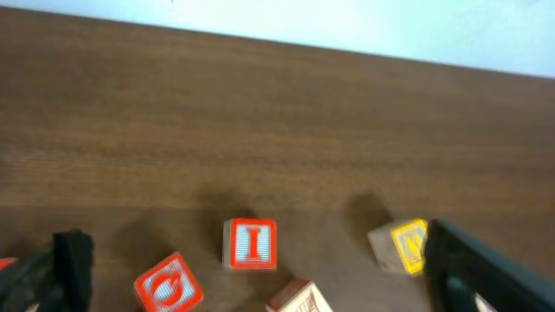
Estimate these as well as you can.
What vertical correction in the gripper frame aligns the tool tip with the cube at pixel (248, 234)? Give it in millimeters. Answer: You'd move 80 millimeters down.
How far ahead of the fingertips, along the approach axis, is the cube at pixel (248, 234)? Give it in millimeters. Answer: The cube at pixel (248, 234): 88 millimeters.
